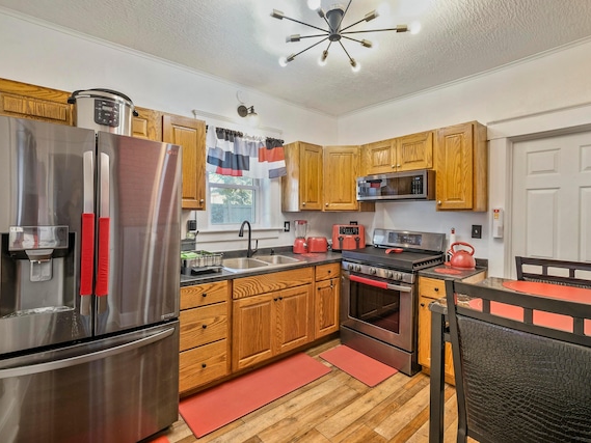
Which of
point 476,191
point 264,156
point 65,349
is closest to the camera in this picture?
point 65,349

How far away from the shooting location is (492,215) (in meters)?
2.71

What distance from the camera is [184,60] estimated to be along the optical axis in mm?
2550

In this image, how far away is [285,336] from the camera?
2606 millimetres

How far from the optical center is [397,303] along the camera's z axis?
8.53ft

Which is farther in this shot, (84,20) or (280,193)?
(280,193)

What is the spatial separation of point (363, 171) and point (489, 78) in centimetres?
142

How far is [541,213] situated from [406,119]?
157 cm

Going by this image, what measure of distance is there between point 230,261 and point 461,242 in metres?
2.28

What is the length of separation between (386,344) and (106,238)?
2.39 metres

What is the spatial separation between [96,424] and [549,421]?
78.3 inches

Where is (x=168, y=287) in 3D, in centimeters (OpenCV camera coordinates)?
(-78, 41, 175)

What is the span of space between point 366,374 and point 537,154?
2421mm

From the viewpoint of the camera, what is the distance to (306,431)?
1834 millimetres

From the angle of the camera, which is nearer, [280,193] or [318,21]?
[318,21]

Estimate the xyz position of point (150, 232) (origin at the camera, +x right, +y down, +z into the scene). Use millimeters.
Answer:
(-848, 66, 1665)

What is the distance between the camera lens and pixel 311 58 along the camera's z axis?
8.10ft

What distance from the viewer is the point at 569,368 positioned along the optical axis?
90 cm

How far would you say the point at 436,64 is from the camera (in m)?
2.61

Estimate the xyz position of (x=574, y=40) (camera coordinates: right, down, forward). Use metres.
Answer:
(2.11, -1.37, 2.26)

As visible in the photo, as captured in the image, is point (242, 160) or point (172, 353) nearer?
point (172, 353)

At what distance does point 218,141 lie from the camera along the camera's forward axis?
9.15 feet

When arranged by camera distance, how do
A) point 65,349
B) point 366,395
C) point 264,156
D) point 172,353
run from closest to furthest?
1. point 65,349
2. point 172,353
3. point 366,395
4. point 264,156
